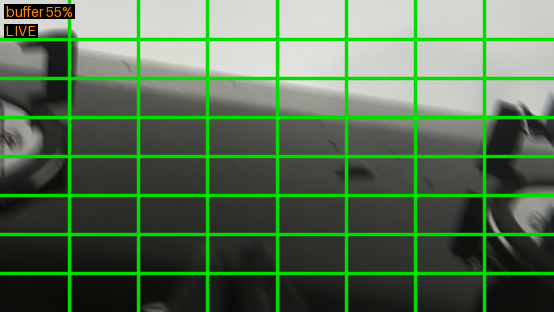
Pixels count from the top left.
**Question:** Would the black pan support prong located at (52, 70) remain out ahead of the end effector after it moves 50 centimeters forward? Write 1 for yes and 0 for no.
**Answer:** 0

